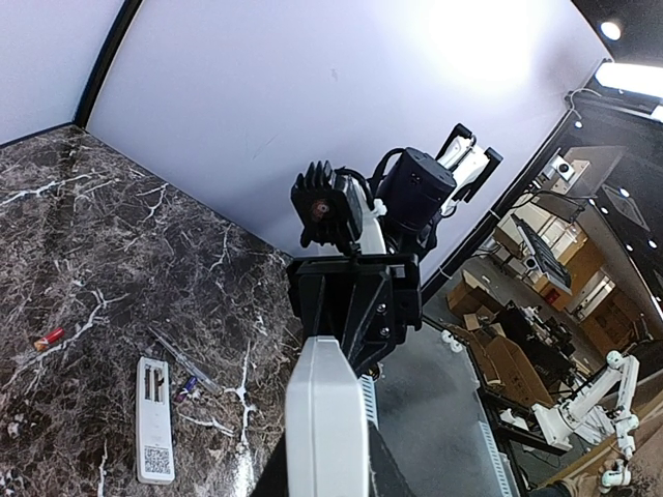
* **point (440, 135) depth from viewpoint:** 746 mm
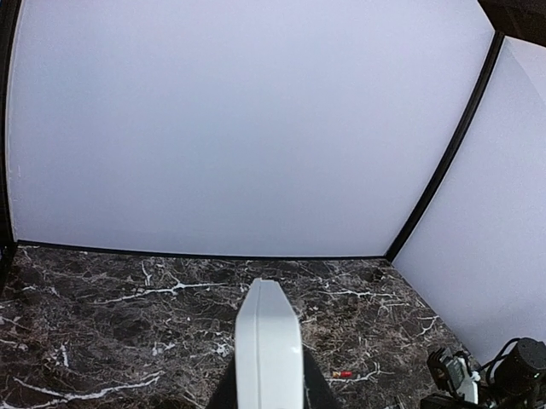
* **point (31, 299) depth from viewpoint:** 375 mm
